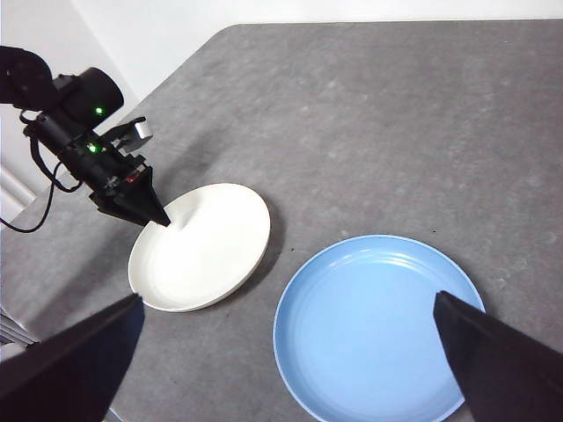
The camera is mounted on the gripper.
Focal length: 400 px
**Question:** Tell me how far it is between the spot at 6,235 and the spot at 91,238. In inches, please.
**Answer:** around 8.2 in

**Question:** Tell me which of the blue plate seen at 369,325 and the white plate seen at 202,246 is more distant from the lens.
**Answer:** the white plate

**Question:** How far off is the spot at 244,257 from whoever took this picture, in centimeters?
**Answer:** around 49.8 cm

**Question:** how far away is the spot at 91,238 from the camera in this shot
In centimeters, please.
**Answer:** around 62.9 cm

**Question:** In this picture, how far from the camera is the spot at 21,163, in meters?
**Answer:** around 1.298 m

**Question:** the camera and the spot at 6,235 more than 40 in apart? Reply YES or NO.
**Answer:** NO

